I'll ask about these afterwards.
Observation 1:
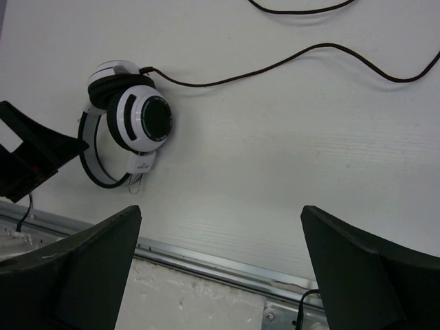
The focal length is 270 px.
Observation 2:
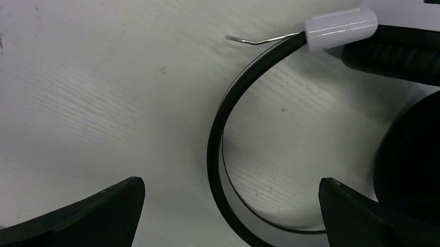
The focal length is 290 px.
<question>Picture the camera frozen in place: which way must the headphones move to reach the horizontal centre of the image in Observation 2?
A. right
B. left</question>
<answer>B</answer>
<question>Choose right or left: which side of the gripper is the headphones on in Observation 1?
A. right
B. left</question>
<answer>B</answer>
